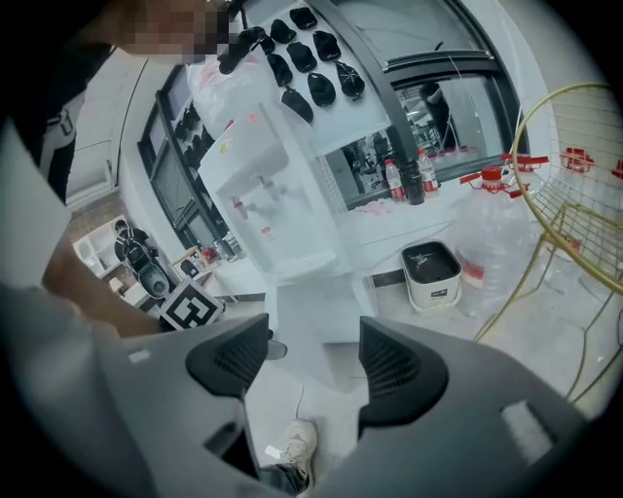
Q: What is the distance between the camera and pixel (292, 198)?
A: Maybe 13.6 inches.
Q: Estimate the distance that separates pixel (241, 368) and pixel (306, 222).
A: Best guess: 13.0 inches.
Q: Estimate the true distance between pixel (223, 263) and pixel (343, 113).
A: It's about 62.2 inches.
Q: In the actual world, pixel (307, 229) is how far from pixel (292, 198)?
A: Looks like 3.3 inches.
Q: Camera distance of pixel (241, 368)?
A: It's roughly 2.4 inches from the lens.
